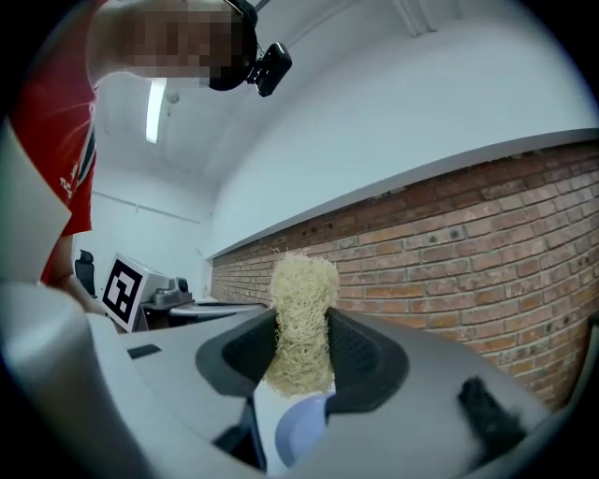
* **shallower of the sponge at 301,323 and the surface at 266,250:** the sponge at 301,323
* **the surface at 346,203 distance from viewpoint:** 65.4 centimeters
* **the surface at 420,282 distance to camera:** 42.0 centimeters
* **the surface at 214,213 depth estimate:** 251.0 centimeters
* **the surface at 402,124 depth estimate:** 43.0 centimeters
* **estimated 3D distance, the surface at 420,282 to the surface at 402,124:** 65.1 centimeters
